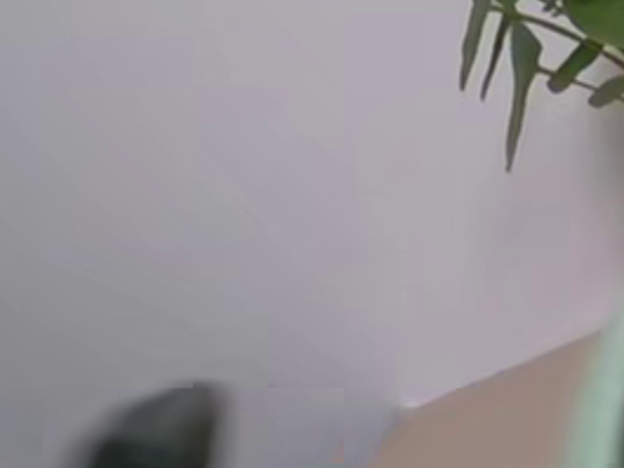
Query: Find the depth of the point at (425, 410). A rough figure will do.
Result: 91 cm.
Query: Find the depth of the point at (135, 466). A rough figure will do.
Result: 8 cm.
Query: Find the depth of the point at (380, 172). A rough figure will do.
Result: 80 cm.
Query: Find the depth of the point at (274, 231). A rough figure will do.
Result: 89 cm.
